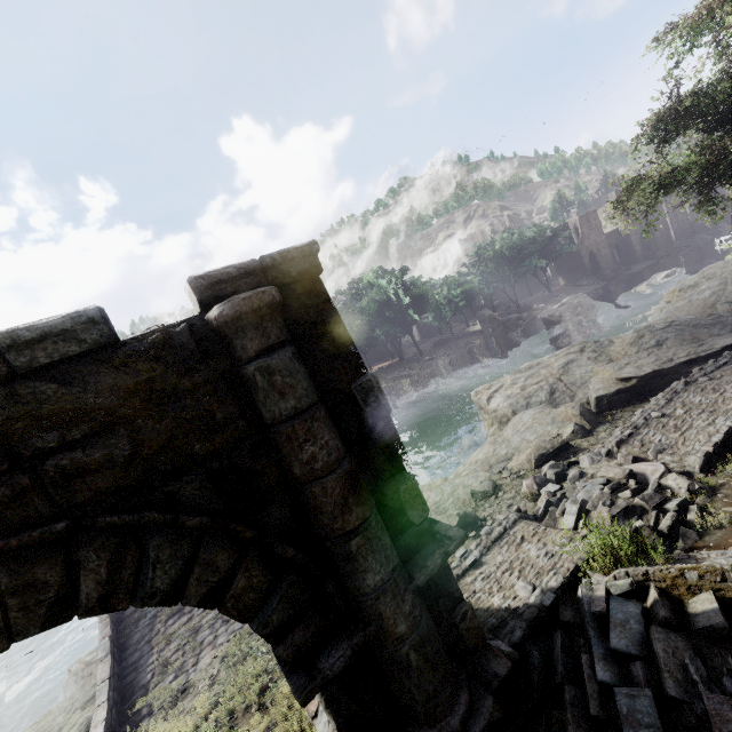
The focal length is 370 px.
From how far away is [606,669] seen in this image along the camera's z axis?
4285 mm

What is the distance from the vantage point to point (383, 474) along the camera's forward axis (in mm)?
4176

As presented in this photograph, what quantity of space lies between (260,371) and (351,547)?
1.91 m

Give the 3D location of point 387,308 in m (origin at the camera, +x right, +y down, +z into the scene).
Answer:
(2.59, -7.07, 44.78)

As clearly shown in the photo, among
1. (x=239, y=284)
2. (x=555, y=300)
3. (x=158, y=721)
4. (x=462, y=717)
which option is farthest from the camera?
(x=555, y=300)

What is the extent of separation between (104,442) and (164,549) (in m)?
1.00

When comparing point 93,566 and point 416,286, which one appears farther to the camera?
point 416,286

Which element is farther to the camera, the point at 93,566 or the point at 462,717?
the point at 462,717

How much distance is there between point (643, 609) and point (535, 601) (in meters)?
1.38

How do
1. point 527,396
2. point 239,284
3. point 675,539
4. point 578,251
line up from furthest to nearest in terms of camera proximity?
point 578,251
point 527,396
point 675,539
point 239,284

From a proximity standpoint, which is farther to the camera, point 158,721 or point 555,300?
point 555,300

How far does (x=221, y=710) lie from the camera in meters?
7.04

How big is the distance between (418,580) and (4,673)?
79.1ft

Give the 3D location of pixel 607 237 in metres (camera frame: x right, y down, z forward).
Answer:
(41.45, -22.05, 62.72)

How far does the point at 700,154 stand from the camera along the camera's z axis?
10.6 meters

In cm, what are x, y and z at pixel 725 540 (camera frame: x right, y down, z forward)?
(546, 265, 555)

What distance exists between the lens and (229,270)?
3.48 metres

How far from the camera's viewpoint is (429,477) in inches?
758

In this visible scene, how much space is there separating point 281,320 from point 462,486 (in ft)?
32.5

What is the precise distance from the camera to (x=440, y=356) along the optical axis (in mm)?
44281

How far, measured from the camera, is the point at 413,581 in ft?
12.8

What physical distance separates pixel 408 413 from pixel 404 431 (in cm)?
394

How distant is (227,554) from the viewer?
10.7ft
